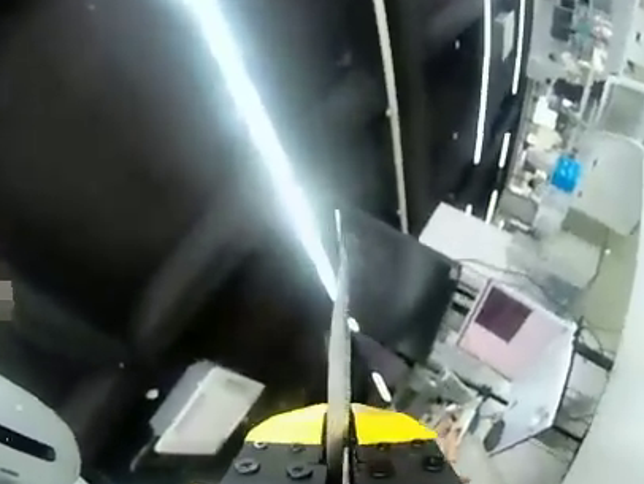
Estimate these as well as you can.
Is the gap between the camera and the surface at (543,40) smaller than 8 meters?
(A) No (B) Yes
B
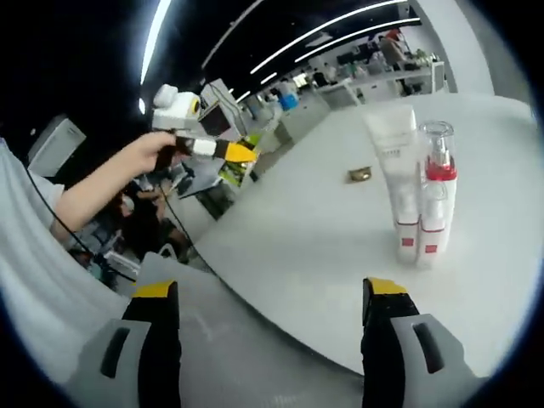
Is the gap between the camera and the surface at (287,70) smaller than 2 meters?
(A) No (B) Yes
A
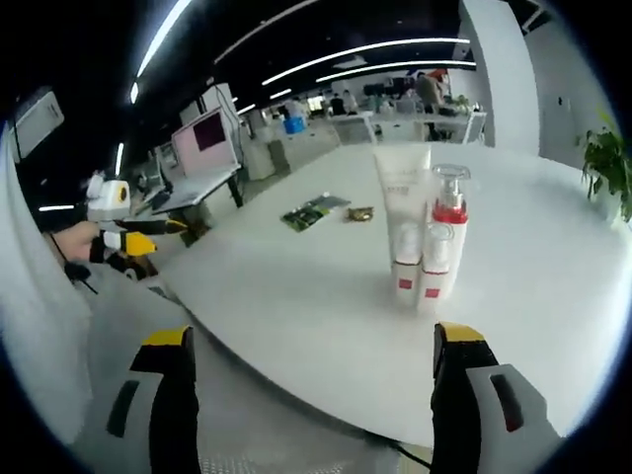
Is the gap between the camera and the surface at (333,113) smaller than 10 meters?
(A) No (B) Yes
B
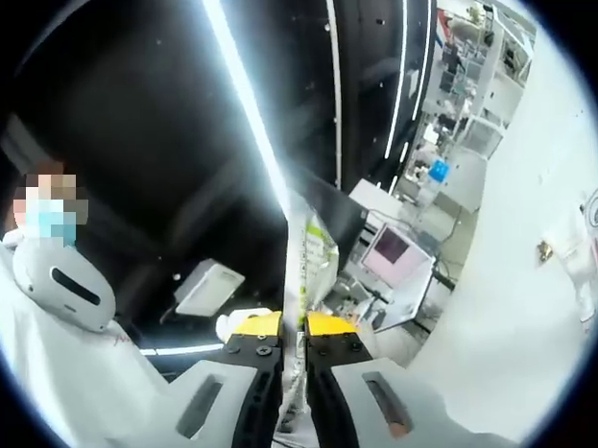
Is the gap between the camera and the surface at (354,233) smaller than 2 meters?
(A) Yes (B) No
A
